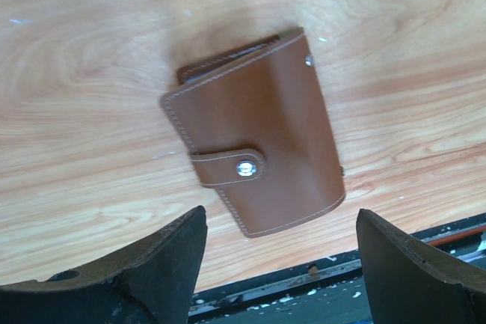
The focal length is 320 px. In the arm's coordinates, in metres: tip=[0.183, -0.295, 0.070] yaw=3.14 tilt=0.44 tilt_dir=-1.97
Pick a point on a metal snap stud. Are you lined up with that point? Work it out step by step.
Metal snap stud: at (246, 167)
Where the gripper would land: (267, 173)
Gap right in the image ~ -0.012 m
Gap up in the image ~ 0.007 m
Image right, in the arm's axes = (cos(yaw), sin(yaw)) = (cos(3.14), sin(3.14)) = (-1.000, 0.002)
Image up, in the arm's axes = (-sin(yaw), cos(yaw)) = (-0.002, -1.000)
Move = gap right * image right + gap up * image up = -0.012 * (-1.000, 0.002) + 0.007 * (-0.002, -1.000) = (0.012, -0.007) m
Target = tip + move = (0.183, -0.295) + (0.012, -0.007) = (0.195, -0.302) m
Length of the move = sqrt(0.012**2 + (-0.007)**2) = 0.014 m
Lined up (within 0.02 m)? 0.014 < 0.02, so yes
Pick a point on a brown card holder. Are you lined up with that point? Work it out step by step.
Brown card holder: at (246, 109)
Where the gripper would land: (267, 173)
Gap right in the image ~ -0.010 m
Gap up in the image ~ 0.038 m
Image right, in the arm's axes = (cos(yaw), sin(yaw)) = (cos(3.14), sin(3.14)) = (-1.000, 0.002)
Image up, in the arm's axes = (-sin(yaw), cos(yaw)) = (-0.002, -1.000)
Move = gap right * image right + gap up * image up = -0.010 * (-1.000, 0.002) + 0.038 * (-0.002, -1.000) = (0.010, -0.038) m
Target = tip + move = (0.183, -0.295) + (0.010, -0.038) = (0.193, -0.333) m
Length of the move = sqrt(0.010**2 + (-0.038)**2) = 0.039 m
Lined up (within 0.02 m)? 0.039 >= 0.02, so no
